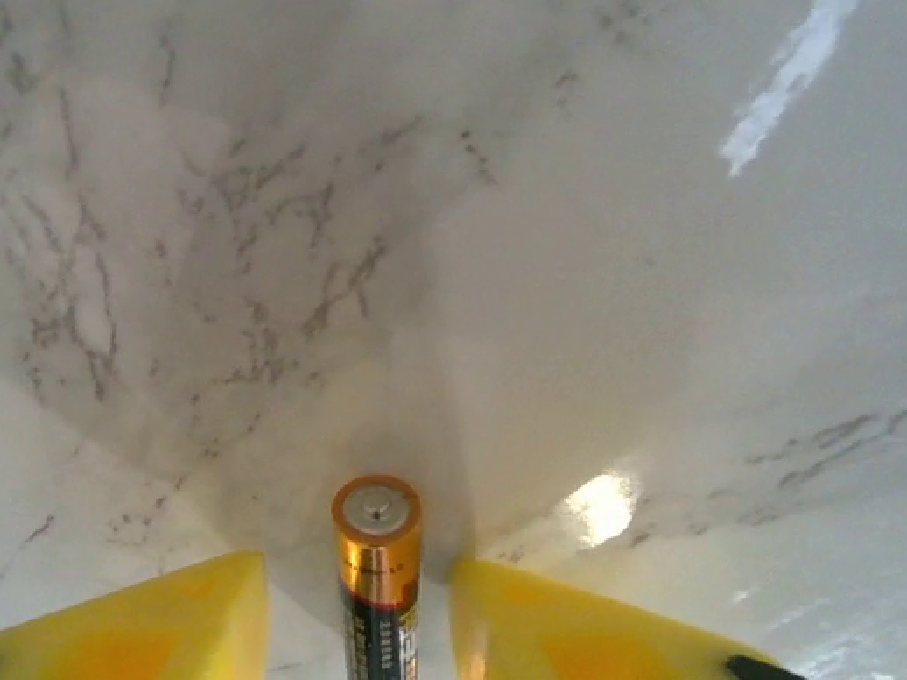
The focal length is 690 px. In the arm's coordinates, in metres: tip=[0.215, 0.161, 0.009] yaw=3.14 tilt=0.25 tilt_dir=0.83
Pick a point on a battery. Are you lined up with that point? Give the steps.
Battery: at (377, 510)
Where the gripper would land: (363, 589)
Offset right in the image ≈ 0.002 m
Offset up in the image ≈ 0.019 m
Image right, in the arm's axes = (cos(yaw), sin(yaw)) = (cos(3.14), sin(3.14)) = (-1.000, 0.002)
Image up, in the arm's axes = (-sin(yaw), cos(yaw)) = (-0.002, -1.000)
Move = offset right · image right + offset up · image up = 0.002 · (-1.000, 0.002) + 0.019 · (-0.002, -1.000) = (-0.002, -0.019) m
New position = tip + move = (0.215, 0.161) + (-0.002, -0.019) = (0.213, 0.142) m
Length of the move = √((-0.002)² + (-0.019)²) = 0.019 m
Lined up (within 0.02 m)? 0.019 < 0.02, so yes
